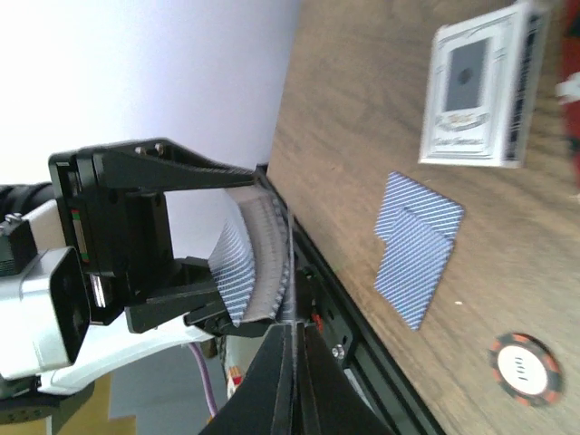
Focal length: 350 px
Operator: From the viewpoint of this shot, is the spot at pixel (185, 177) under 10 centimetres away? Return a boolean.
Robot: False
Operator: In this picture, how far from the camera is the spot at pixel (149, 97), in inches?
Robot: The spot at pixel (149, 97) sits 21.5 inches from the camera.
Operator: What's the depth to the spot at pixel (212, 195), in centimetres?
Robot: Seen from the camera, the spot at pixel (212, 195) lies at a depth of 67.7 centimetres.
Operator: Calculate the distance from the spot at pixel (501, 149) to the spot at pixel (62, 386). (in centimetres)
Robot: As the crow flies, the spot at pixel (501, 149) to the spot at pixel (62, 386) is 47.4 centimetres.
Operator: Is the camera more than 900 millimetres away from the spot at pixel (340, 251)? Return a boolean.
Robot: False
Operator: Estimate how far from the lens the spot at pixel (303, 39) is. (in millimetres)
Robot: Seen from the camera, the spot at pixel (303, 39) lies at a depth of 483 millimetres.
